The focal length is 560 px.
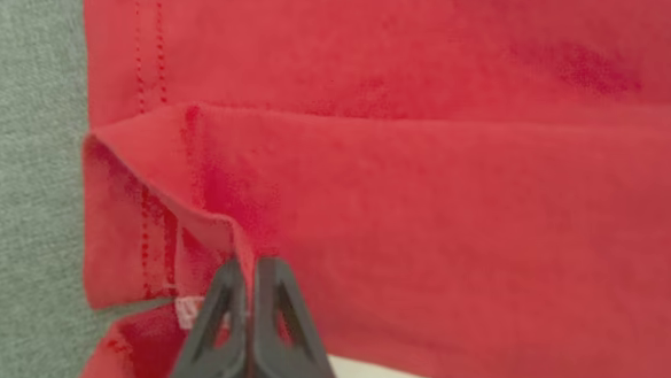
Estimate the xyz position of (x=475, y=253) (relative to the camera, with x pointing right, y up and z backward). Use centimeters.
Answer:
(2.7, -1.3, -11.4)

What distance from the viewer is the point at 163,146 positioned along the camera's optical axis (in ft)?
0.367

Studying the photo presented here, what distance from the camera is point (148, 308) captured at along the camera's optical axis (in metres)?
0.110

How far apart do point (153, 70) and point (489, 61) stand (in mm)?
80

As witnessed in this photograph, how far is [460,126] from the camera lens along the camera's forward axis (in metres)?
0.124

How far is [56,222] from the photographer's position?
0.113 meters

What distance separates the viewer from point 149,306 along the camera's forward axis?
11.1cm

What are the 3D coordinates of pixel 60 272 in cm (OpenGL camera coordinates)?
(-5.8, -1.7, -11.0)

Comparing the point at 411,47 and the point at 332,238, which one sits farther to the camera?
the point at 411,47

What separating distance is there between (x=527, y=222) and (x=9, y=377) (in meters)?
0.109

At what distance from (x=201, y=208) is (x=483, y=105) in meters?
0.072

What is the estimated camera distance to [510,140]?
0.123 m

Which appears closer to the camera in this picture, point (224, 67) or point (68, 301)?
point (68, 301)

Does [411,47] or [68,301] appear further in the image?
[411,47]

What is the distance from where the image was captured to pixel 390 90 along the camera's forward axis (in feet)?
0.447

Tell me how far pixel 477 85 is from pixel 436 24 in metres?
0.018

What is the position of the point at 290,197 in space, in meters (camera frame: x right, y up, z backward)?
(-0.009, -0.002, -0.113)

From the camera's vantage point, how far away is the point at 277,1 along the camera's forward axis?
5.33 inches

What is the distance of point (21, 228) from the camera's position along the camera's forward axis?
0.110m

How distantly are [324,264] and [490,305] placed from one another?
33 millimetres
